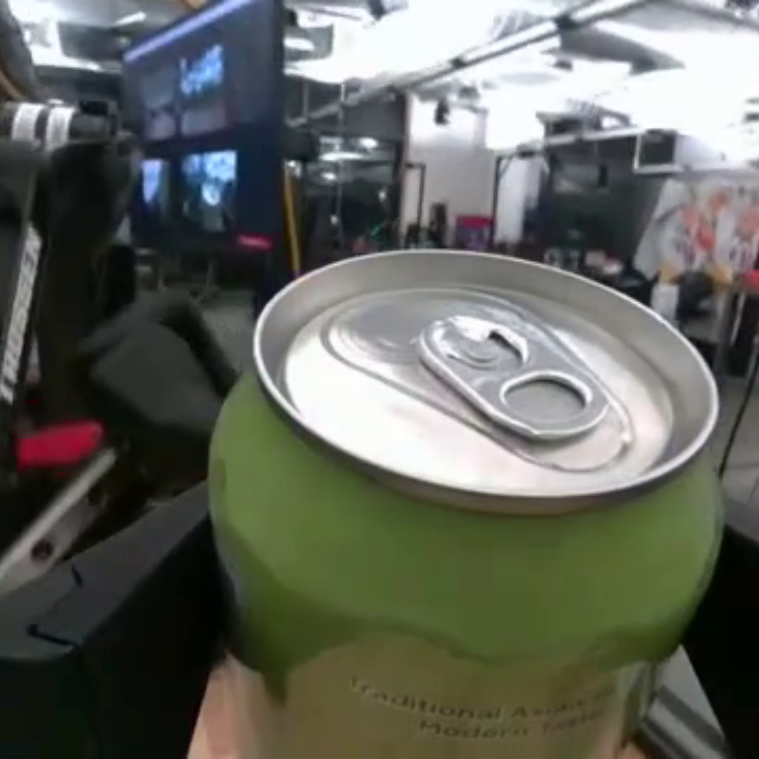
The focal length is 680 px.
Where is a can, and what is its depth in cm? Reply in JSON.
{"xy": [464, 492], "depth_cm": 6.3}
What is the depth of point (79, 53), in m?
5.201
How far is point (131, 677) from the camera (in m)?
0.070
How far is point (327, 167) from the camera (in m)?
5.652
